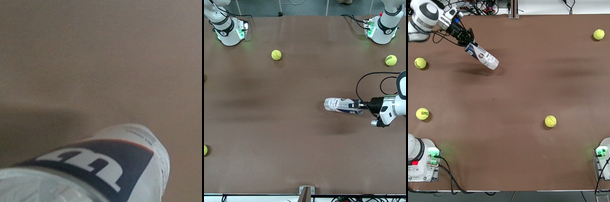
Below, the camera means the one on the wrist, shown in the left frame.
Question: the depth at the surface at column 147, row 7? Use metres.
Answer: In camera coordinates, the surface at column 147, row 7 has a depth of 0.342 metres.

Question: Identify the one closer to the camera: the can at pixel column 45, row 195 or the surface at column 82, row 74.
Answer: Weighing the can at pixel column 45, row 195 against the surface at column 82, row 74 for camera distance, the nearer is the can at pixel column 45, row 195.

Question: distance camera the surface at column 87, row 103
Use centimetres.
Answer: The camera is separated from the surface at column 87, row 103 by 34.7 centimetres.

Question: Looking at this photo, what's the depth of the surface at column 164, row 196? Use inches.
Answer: Measured from the camera, the surface at column 164, row 196 is 18.9 inches away.

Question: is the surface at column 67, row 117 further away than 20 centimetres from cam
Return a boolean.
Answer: True

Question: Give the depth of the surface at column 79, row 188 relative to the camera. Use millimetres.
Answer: In this image, the depth of the surface at column 79, row 188 is roughly 130 millimetres.

